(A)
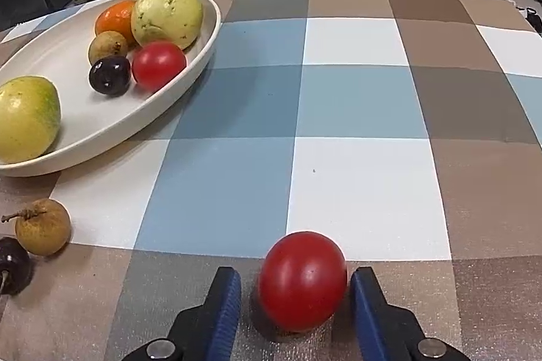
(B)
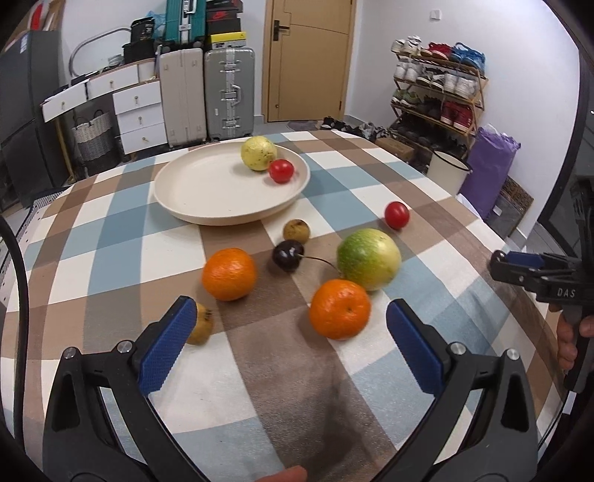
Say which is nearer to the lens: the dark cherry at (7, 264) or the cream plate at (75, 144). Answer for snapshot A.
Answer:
The dark cherry is closest.
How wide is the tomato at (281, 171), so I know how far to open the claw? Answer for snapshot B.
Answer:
Roughly 3.9 centimetres.
